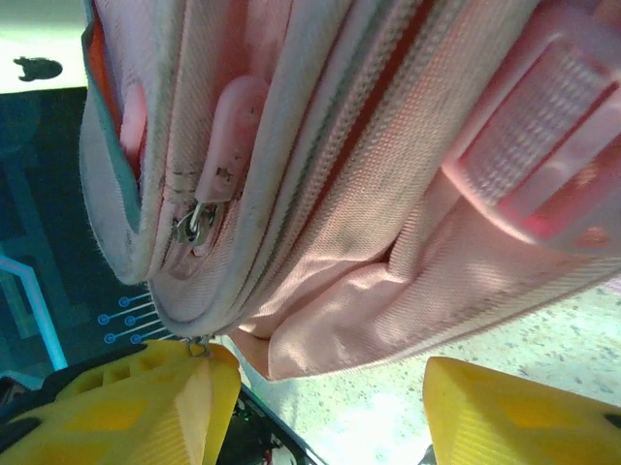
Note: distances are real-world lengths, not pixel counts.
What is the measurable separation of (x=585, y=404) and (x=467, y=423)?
0.021 m

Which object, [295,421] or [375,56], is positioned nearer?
[375,56]

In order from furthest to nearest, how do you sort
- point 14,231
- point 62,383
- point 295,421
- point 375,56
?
point 14,231 → point 295,421 → point 62,383 → point 375,56

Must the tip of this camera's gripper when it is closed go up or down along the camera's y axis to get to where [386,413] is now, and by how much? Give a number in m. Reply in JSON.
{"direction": "down", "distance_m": 0.083}

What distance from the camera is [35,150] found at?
1.924 feet

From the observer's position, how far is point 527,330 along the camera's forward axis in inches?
6.00

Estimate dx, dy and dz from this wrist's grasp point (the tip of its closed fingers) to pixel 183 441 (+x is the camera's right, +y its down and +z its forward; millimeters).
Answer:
(-27, 7, -17)

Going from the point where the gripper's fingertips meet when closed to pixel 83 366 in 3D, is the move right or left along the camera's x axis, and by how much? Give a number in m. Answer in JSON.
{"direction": "left", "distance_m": 0.094}

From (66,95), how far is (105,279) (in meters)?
0.309

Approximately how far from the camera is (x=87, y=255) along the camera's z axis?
638 millimetres

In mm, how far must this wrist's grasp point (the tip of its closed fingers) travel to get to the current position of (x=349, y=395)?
210

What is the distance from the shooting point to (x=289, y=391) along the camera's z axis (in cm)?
37.6

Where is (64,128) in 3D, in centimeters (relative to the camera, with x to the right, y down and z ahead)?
(-39.9, -17.5, 60.6)

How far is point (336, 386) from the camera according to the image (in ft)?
0.972

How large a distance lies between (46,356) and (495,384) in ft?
2.410

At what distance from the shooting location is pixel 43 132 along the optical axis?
0.591m

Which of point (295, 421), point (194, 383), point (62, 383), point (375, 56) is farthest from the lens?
point (295, 421)

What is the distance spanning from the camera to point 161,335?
71.7cm

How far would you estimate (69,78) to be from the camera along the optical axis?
421 millimetres

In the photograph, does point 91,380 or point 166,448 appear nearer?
point 166,448

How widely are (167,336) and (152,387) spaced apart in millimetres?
706

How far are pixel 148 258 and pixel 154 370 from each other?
39mm

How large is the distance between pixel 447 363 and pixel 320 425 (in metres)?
0.294

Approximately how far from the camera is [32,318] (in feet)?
1.970

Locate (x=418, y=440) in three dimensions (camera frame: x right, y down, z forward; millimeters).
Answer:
(65, 125, 230)

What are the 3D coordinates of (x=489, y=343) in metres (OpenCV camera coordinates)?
(0.080, 0.048, 0.169)

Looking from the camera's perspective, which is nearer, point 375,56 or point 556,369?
point 375,56
